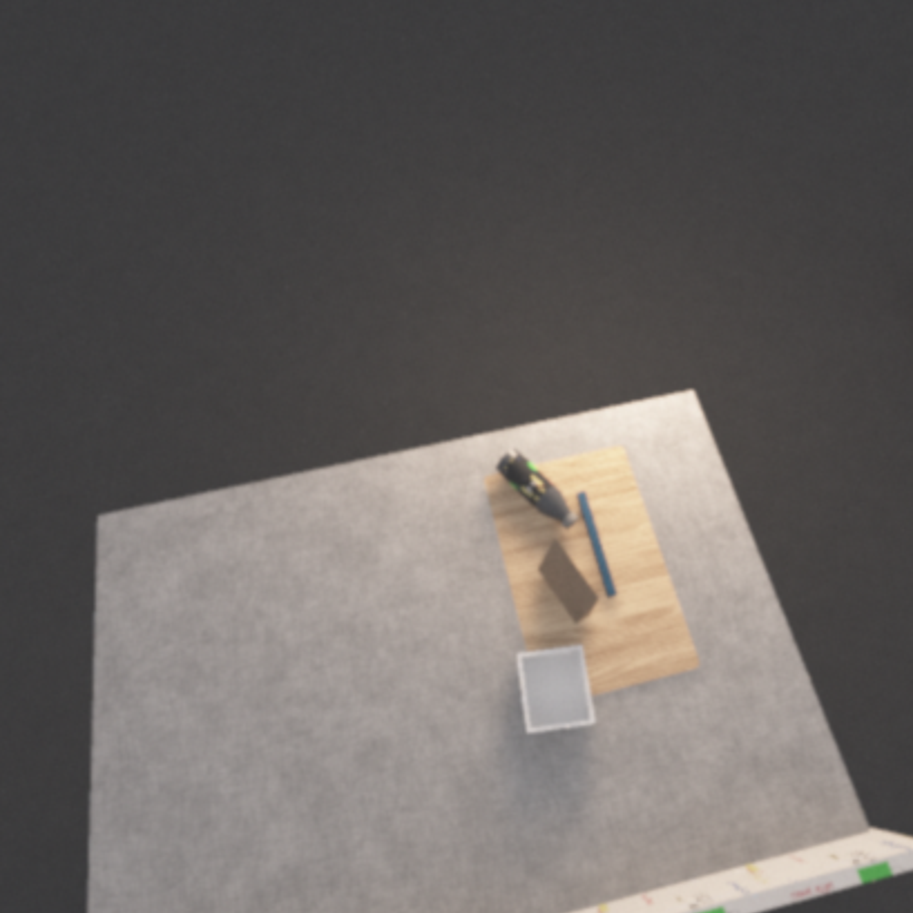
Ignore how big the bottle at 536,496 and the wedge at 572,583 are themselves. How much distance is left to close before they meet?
2.2 inches.

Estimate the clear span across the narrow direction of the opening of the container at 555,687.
3.6 inches.

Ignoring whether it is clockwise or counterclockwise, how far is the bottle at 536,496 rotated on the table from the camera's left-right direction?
49 degrees.

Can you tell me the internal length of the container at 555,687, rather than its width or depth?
4.2 inches.

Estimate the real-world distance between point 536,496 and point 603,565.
6.5 inches.

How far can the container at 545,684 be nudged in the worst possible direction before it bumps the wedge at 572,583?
1.6 inches.

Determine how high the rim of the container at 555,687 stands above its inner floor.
1.6 inches.

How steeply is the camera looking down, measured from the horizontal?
64 degrees.

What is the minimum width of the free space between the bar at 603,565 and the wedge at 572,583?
1.7 inches.

